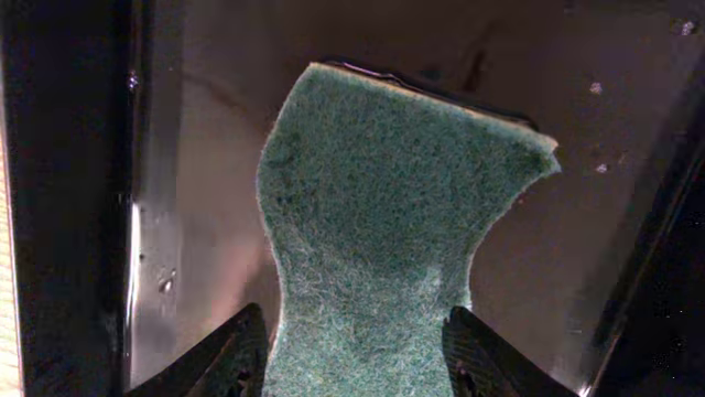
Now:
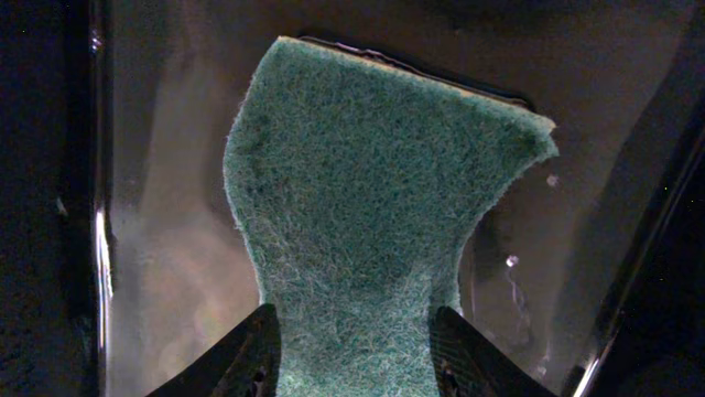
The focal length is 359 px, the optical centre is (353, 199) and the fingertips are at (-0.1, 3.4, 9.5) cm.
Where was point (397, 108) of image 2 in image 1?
[416, 128]
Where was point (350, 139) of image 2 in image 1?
[373, 155]
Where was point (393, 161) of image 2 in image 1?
[412, 175]
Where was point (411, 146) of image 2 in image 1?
[428, 161]
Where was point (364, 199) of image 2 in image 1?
[384, 208]
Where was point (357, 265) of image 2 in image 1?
[376, 270]
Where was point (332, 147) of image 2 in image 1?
[356, 162]
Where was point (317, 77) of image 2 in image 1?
[345, 100]
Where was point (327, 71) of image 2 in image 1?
[355, 94]
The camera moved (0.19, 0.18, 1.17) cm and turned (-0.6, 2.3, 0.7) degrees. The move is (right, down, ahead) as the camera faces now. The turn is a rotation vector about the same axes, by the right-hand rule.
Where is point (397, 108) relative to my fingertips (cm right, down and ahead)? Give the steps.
Match in image 1: (416, 128)
Lens distortion: small
Without the rotation = (416, 128) rotated by (0.6, -2.3, -0.7) degrees = (400, 124)
Parallax in y = 124 − 108 = 16 px
Pixels from centre = 124 − 199 = -75 px
Depth = (focal length × move down − pixels from centre × move ahead) / parallax = (359 × 0.18 − (-75) × 1.17) / 16 = (64.62 − (-87.75)) / 16 = 152.37 / 16 = 9.5 cm
Right of the camera = (x − centre x) × depth / focal length = (397 − 353) × 9.5 / 359 = 1.2 cm
Down from the camera = (y − centre y) × depth / focal length = (108 − 199) × 9.5 / 359 = -2.4 cm
Offset = (right, down, depth) − fingertips = (1.2, -2.4, 9.5) − (-0.1, 3.4, 9.5) = (1.3, -5.8, 0.0) cm
Is that point where the fingertips would close? no
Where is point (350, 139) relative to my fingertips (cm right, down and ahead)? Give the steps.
Match in image 1: (373, 155)
Lens distortion: small
Without the rotation = (373, 155) rotated by (0.6, -2.3, -0.7) degrees = (358, 151)
Parallax in y = 151 − 139 = 12 px
Pixels from centre = 151 − 199 = -48 px
Depth = (focal length × move down − pixels from centre × move ahead) / parallax = (359 × 0.18 − (-48) × 1.17) / 12 = (64.62 − (-56.16)) / 12 = 120.78 / 12 = 10.1 cm
Right of the camera = (x − centre x) × depth / focal length = (350 − 353) × 10.1 / 359 = -0.1 cm
Down from the camera = (y − centre y) × depth / focal length = (139 − 199) × 10.1 / 359 = -1.7 cm
Offset = (right, down, depth) − fingertips = (-0.1, -1.7, 10.1) − (-0.1, 3.4, 9.5) = (0.0, -5.1, 0.6) cm
Is that point where the fingertips would close? no
